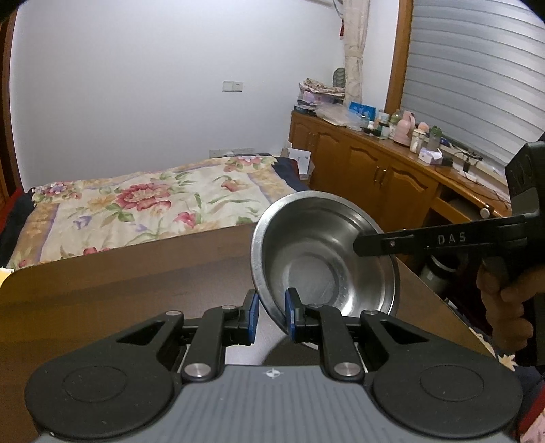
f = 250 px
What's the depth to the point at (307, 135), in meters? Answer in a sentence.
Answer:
The point at (307, 135) appears at a camera distance of 2.027 m.
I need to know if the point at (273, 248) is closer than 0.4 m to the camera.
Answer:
Yes.
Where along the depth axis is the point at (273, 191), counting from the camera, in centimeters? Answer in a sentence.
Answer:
From the viewpoint of this photo, the point at (273, 191) is 117.5 cm away.
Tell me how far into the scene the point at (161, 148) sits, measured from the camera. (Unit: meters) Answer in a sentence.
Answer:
The point at (161, 148) lies at roughly 1.829 m from the camera.
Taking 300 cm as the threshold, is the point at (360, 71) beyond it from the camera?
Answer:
No.
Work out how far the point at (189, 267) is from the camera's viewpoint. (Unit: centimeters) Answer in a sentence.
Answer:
The camera is separated from the point at (189, 267) by 33.8 cm.
